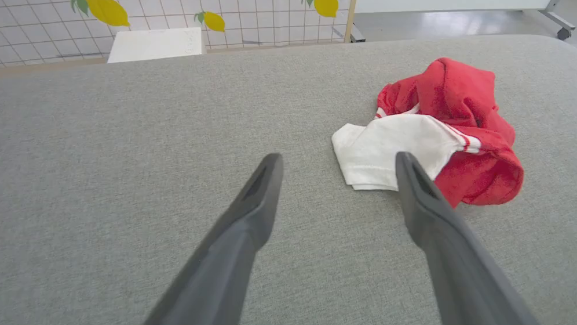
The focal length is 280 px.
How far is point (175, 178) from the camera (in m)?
0.245
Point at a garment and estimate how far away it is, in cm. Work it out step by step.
Pixel: (439, 122)
Edge pixels: (344, 176), (503, 119)
Size in the image = √((503 − 344)² + (176 − 119)²) = 169 px
True size ≈ 14.5 cm
Depth = focal length × true size / size in the image = 280 × 14.5 / 169 = 24.0 cm
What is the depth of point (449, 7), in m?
1.268
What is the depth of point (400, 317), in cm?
20.2
